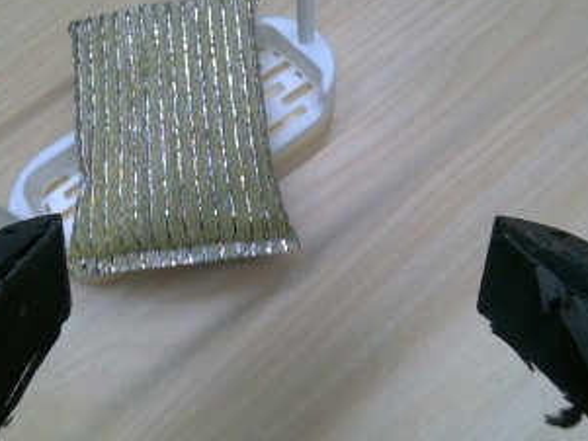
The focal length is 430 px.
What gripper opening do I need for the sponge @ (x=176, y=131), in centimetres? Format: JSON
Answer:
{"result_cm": 8.3}
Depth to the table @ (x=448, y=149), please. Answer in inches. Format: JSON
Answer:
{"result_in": 7.7}
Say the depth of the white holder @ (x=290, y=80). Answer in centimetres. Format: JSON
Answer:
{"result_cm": 20.5}
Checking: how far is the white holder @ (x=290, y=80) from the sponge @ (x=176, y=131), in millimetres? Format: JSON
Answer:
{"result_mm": 63}
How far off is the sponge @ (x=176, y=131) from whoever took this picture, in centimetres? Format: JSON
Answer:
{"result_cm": 18.3}
